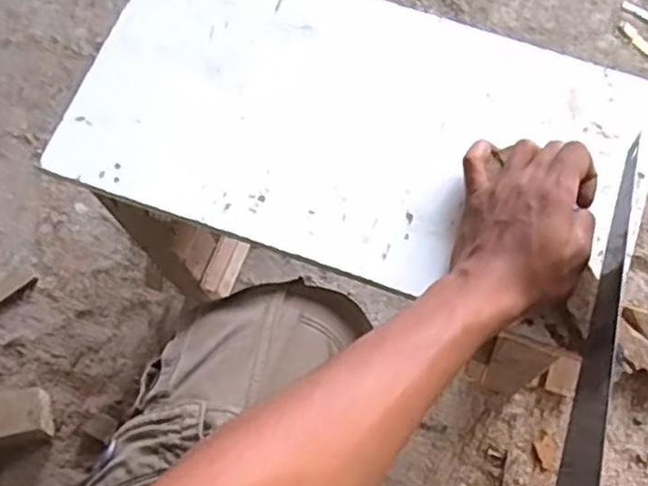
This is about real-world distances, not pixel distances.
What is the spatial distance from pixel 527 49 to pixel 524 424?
368 millimetres

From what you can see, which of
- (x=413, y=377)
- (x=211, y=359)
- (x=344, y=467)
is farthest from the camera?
(x=211, y=359)

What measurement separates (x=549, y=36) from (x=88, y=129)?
0.558 meters

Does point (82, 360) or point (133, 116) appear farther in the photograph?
point (82, 360)

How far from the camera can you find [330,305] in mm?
526

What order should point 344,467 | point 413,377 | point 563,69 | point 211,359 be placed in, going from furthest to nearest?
point 563,69
point 211,359
point 413,377
point 344,467

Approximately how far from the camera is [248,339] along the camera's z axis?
0.492m

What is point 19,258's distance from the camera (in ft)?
2.610

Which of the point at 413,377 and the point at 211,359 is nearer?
the point at 413,377

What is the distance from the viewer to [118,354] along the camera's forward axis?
76.8cm

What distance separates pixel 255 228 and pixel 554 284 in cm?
21.2

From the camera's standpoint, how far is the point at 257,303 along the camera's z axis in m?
0.518

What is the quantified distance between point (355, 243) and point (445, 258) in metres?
0.064

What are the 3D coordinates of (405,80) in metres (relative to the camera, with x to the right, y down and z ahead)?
(0.063, -0.124, 0.554)

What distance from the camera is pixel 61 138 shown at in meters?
0.558

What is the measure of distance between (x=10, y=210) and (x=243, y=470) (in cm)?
60.5

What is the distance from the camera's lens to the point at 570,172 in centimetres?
45.2

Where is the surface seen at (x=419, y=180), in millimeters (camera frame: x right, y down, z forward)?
(70, -45, 521)

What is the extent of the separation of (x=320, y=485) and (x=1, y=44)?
763mm

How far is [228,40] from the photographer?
22.64 inches

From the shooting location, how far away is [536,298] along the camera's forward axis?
435 millimetres

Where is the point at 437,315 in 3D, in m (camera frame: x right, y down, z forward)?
(0.065, 0.042, 0.406)

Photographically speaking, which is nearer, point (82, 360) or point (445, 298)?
point (445, 298)
